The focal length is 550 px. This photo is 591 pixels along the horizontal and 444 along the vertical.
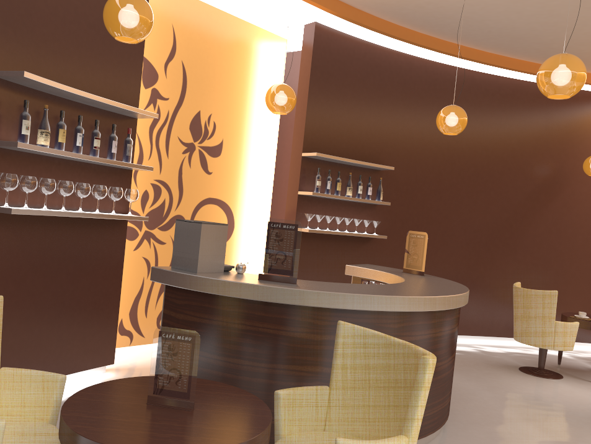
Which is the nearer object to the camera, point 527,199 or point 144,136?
point 144,136

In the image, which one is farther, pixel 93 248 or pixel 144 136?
pixel 144 136

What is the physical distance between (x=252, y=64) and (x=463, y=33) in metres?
2.65

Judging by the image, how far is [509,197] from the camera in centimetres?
794

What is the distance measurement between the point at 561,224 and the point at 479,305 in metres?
1.74

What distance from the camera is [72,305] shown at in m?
4.33

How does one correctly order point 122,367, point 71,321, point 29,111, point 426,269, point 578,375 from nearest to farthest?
point 29,111 → point 71,321 → point 122,367 → point 578,375 → point 426,269

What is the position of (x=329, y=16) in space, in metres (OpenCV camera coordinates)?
(0.39, -2.38, 6.39)

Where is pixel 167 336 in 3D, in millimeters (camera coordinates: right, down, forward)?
(-552, 490, 2352)

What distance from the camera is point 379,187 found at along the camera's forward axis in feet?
22.9

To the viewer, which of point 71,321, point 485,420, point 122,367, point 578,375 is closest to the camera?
point 71,321

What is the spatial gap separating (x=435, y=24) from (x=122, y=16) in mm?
4544

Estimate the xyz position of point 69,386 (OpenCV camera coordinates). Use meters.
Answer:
(-1.82, 1.32, 4.38)

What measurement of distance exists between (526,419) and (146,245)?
4.00 m

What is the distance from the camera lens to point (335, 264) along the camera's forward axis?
6833 millimetres

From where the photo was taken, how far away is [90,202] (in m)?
4.40

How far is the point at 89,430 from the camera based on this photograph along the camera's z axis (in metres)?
2.02

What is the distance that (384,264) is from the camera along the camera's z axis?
286 inches

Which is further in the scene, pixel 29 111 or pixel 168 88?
pixel 168 88

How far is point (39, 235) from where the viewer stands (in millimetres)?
3988

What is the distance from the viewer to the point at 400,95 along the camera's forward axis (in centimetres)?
722

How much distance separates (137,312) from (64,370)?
1.50 m

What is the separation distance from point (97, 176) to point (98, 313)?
114cm
